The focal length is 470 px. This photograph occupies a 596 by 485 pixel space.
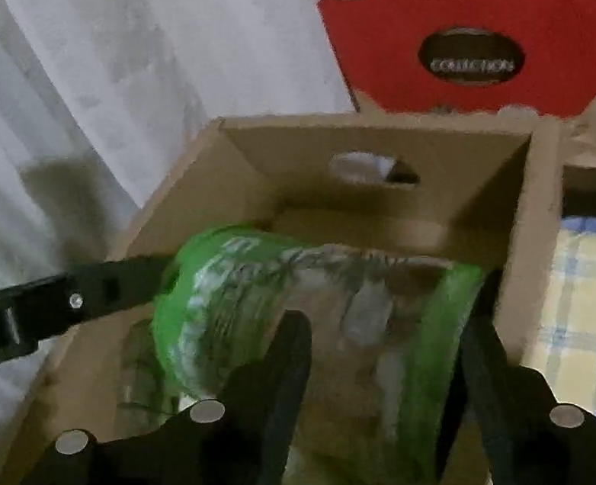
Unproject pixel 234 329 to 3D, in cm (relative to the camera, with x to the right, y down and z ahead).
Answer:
(-2.7, 3.6, 19.3)

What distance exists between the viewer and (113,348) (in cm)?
26.9

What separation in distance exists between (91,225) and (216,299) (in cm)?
21.1

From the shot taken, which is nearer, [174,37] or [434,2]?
[174,37]

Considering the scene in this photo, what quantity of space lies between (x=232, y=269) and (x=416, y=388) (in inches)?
3.92

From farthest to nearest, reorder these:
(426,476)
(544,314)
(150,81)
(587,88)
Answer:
(587,88)
(150,81)
(544,314)
(426,476)

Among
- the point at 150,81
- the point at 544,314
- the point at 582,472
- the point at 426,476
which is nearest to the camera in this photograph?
the point at 582,472

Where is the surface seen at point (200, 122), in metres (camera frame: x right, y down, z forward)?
(-0.078, -0.091, 0.353)

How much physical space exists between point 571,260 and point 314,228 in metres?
0.180

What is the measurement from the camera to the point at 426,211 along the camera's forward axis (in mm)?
292

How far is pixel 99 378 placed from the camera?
26.1 centimetres

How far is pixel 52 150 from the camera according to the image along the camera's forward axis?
306mm

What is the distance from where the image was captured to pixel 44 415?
0.757ft

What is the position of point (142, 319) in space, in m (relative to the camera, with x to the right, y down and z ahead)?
(-0.100, 0.049, 0.284)

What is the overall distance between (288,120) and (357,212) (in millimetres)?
85

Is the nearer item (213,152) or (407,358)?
(407,358)

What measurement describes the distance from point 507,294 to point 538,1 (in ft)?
1.123

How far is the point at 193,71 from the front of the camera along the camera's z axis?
34.3 cm

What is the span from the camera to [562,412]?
0.074 metres

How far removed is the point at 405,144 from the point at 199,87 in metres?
0.186

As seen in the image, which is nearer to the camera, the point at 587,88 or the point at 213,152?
the point at 213,152

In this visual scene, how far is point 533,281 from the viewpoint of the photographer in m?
0.153

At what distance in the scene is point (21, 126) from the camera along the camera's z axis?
28.2 centimetres
